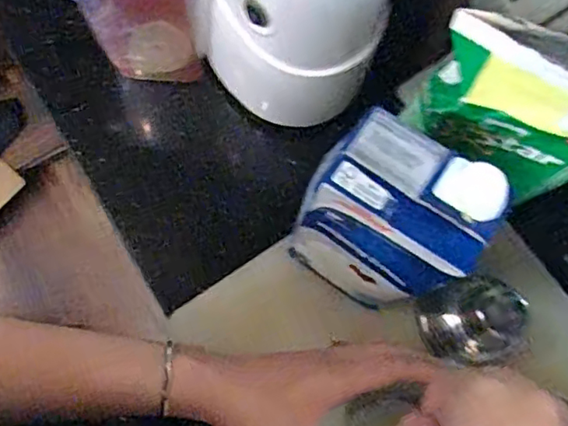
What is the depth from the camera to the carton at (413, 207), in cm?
39.8
